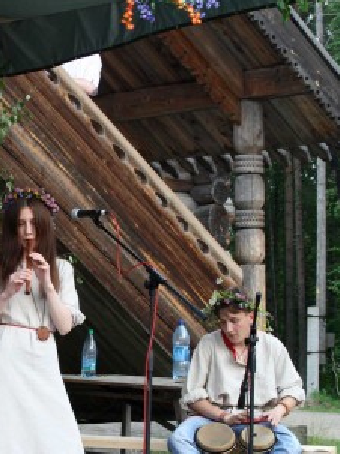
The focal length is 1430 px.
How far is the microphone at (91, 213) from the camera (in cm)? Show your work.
Opposite edges: (70, 213), (106, 214)
Physical span across the line of sight ≈ 17.7 cm
Apparent span = √((106 − 70)² + (214 − 213)²) = 36 px
Depth = focal length × physical span / apparent span = 1430 × 17.7 / 36 = 703.1 cm
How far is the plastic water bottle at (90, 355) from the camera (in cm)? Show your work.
Opposite edges: (90, 326), (88, 377)
Physical span across the line of sight ≈ 37.6 cm
Apparent span = √((90 − 88)² + (377 − 326)²) = 51 px
Depth = focal length × physical span / apparent span = 1430 × 37.6 / 51 = 1054.3 cm
